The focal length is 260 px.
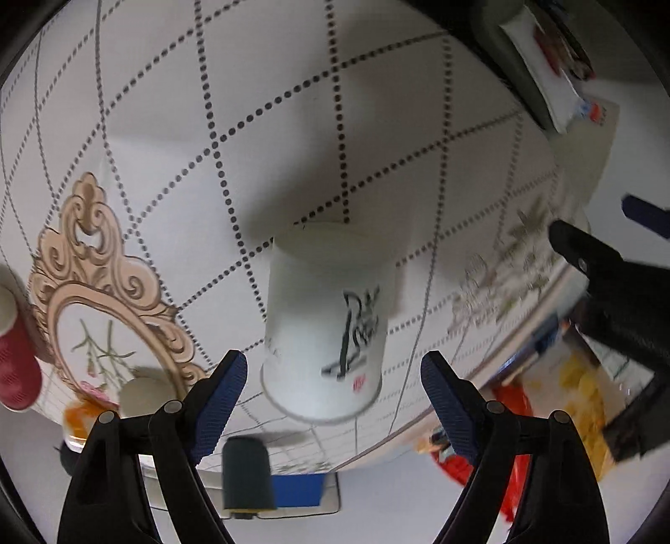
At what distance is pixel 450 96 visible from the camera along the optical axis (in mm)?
97

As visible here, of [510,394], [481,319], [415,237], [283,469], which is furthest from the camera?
[283,469]

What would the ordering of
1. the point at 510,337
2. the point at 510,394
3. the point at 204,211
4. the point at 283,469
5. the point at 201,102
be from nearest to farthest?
the point at 201,102 → the point at 204,211 → the point at 510,337 → the point at 510,394 → the point at 283,469

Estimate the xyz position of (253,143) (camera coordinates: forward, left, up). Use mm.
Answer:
(100, 36, 64)

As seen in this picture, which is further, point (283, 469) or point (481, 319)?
point (283, 469)

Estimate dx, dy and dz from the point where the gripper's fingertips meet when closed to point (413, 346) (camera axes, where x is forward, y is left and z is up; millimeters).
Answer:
(92, -72, -20)

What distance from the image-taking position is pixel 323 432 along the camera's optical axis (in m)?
0.31

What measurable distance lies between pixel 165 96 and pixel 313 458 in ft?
1.71

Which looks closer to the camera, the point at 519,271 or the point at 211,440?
the point at 211,440

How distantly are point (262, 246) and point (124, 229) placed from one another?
0.272 feet

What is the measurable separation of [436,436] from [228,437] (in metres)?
0.32

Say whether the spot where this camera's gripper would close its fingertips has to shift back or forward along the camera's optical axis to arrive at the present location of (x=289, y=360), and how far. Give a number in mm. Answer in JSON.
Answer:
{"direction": "back", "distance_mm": 20}

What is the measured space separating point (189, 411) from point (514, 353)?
0.39 meters

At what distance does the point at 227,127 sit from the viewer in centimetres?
9.3

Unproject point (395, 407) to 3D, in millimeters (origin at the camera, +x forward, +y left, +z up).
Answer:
(307, -82, -162)

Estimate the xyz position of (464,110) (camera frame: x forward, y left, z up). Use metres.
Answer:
(0.102, -0.071, 0.094)

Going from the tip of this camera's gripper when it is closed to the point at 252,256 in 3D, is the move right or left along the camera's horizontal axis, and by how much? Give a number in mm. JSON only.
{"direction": "left", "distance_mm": 45}

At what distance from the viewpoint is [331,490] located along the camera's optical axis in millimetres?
934

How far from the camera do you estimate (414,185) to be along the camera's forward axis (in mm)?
128

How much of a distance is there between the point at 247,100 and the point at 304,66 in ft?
0.10

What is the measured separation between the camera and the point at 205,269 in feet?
0.44

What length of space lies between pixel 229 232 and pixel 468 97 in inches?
5.86

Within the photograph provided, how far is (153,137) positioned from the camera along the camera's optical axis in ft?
0.28

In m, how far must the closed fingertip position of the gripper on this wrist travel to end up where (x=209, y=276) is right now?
0.08

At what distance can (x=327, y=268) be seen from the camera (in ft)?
0.30

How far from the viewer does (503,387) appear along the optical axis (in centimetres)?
37.3
